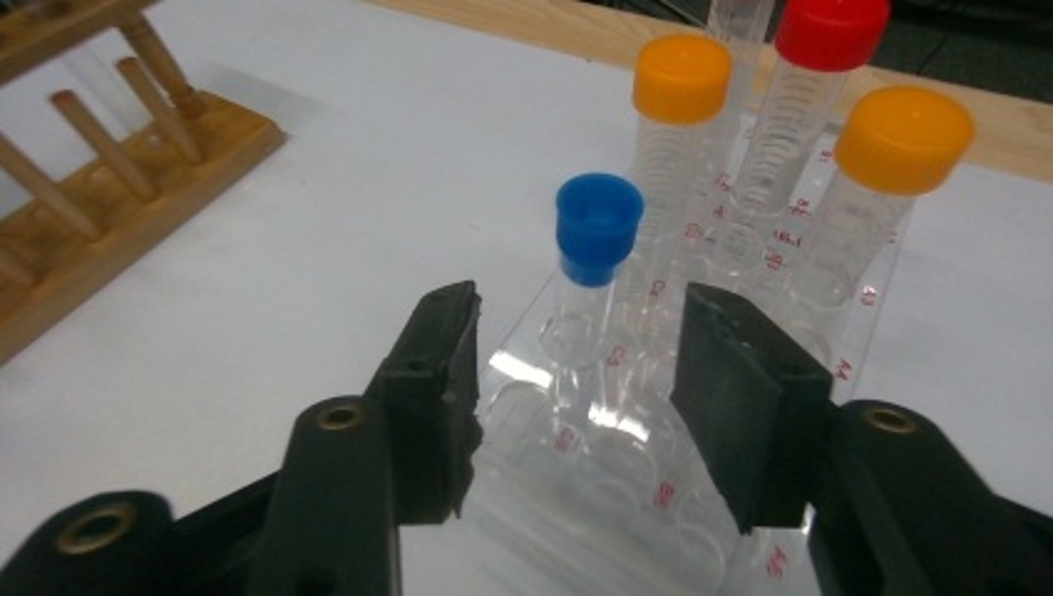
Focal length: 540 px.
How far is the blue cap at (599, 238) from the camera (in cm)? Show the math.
True span ≈ 2.2 cm
Edges: (599, 175), (599, 284)
Span in the image = 284 - 175 = 109 px
Distance from the camera = focal length · true span / span in the image = 540 · 2.2 / 109 = 10.9 cm
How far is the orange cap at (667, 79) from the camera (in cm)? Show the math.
True span ≈ 2.0 cm
Edges: (634, 79), (728, 79)
Span in the image = 728 - 634 = 94 px
Distance from the camera = focal length · true span / span in the image = 540 · 2.0 / 94 = 11.5 cm
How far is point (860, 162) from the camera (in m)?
0.11
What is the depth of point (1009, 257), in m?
0.23
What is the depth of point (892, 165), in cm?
10.2
